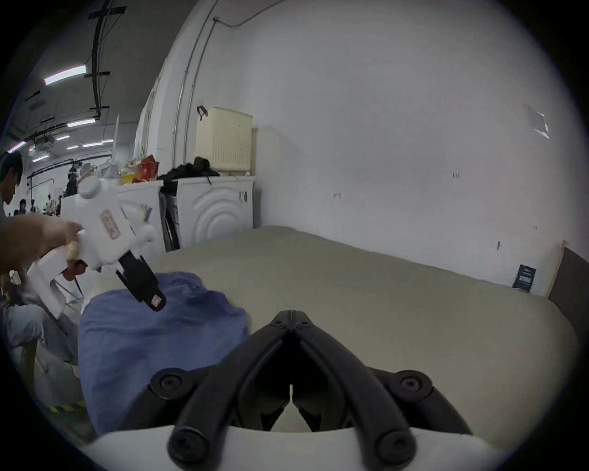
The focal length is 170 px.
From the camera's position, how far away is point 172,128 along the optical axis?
120.5cm

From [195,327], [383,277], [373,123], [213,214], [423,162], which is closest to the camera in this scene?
[195,327]

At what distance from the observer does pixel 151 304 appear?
0.220 meters

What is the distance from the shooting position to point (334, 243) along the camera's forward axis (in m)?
0.963

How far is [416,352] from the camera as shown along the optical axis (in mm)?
256

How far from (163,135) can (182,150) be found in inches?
10.22

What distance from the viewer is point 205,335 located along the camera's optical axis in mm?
299

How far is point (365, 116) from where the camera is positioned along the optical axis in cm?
74.8

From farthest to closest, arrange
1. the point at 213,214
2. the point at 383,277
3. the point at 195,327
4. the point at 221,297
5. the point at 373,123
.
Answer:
the point at 213,214 > the point at 373,123 > the point at 383,277 > the point at 221,297 > the point at 195,327

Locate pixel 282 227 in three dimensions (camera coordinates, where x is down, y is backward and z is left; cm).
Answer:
(-5.9, -121.0, 8.0)

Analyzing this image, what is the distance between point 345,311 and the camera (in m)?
0.415

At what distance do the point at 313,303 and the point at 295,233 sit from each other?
25.99 inches

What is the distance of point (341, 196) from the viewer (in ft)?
3.127

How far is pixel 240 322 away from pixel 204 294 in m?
0.135

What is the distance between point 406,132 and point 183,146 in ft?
6.042

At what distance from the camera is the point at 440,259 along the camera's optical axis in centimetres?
68.1

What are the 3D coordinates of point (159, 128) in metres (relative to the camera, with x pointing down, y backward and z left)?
(-1.012, -1.104, 1.265)

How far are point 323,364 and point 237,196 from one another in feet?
3.751

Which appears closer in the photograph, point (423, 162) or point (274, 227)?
point (423, 162)

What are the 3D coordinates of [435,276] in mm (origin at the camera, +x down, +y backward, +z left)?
(176, -587, -616)

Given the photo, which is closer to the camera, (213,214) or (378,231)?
(378,231)

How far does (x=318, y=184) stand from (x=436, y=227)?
71.0 centimetres

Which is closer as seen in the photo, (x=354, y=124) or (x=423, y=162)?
(x=423, y=162)
